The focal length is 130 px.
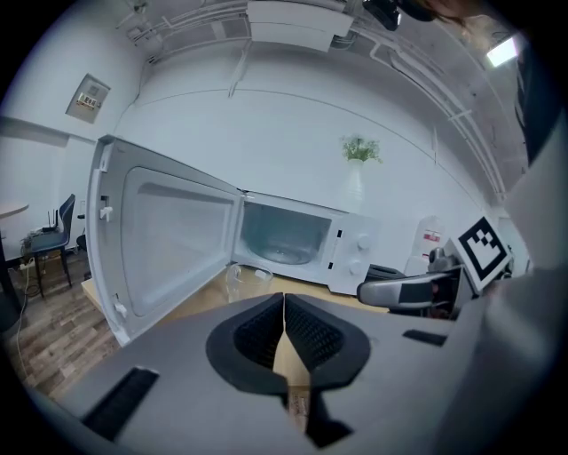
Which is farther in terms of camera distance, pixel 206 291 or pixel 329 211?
pixel 329 211

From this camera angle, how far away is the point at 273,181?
1094mm

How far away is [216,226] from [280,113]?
1.302 m

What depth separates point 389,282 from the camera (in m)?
0.110

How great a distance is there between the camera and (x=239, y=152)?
1057 millimetres

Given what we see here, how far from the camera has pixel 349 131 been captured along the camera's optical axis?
1.083 m

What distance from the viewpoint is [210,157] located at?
1.046 meters

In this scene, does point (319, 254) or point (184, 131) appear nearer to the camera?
point (319, 254)

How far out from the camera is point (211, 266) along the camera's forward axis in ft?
1.004

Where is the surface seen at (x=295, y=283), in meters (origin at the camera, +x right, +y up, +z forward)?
(0.036, -0.182, 0.409)

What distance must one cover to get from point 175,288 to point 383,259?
5.377 feet

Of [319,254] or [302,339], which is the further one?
[319,254]

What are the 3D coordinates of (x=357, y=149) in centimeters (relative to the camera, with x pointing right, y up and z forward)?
(27.0, 28.6, 41.8)

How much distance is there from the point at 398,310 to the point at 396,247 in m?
1.576

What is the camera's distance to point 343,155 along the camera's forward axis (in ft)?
1.546

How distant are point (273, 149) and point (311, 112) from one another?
569 mm

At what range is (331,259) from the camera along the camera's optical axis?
0.396m
